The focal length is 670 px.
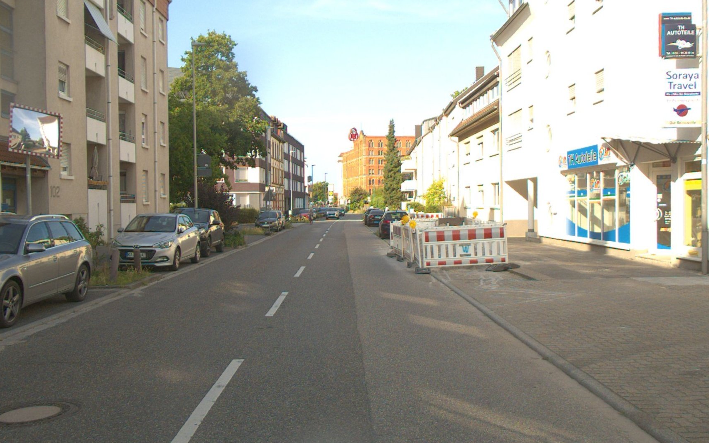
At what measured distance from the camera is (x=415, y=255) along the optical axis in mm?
19136

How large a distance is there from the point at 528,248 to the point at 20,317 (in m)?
17.1

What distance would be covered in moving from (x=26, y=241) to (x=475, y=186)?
106 ft

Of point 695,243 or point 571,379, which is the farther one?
point 695,243

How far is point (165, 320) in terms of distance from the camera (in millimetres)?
9844

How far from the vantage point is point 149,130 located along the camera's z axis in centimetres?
3509

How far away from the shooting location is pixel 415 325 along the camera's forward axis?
9158 mm

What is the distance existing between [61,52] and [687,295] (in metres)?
21.7

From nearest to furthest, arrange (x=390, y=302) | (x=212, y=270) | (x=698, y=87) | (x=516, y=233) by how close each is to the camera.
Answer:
(x=390, y=302), (x=698, y=87), (x=212, y=270), (x=516, y=233)

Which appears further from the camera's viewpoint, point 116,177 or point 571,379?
point 116,177

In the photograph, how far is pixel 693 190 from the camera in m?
16.1

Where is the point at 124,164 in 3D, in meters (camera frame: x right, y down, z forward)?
(-11.27, -2.67, 32.76)

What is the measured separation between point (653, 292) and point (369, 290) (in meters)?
5.15

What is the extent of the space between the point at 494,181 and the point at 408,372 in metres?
30.9

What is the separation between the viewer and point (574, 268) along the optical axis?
1588cm

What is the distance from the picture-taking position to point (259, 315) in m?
10.1

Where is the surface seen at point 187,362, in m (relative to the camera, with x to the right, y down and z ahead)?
(-1.74, 1.40, 7.00)

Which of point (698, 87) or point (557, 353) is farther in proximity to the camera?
point (698, 87)

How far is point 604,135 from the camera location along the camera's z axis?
19308mm

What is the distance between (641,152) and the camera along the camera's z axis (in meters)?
17.9

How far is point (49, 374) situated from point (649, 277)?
1165 cm

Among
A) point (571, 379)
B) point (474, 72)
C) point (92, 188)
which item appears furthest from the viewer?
point (474, 72)

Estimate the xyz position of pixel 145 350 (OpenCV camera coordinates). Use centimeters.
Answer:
(-241, 141, 774)
